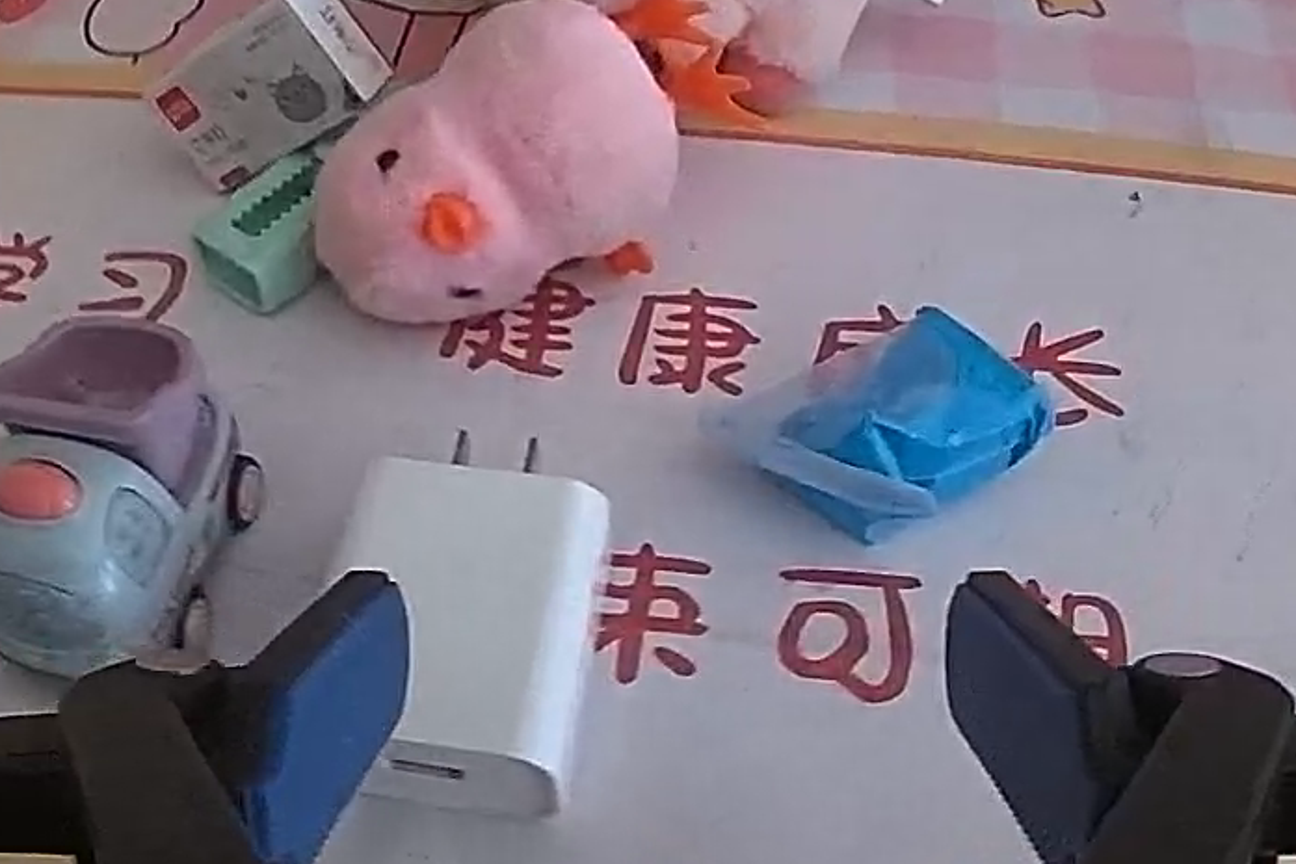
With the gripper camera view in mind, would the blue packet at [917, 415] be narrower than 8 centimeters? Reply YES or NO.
YES
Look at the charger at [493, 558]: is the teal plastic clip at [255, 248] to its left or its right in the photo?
Left
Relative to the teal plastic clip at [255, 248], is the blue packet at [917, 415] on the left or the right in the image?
Right
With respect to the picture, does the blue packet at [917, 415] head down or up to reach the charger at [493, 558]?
Down
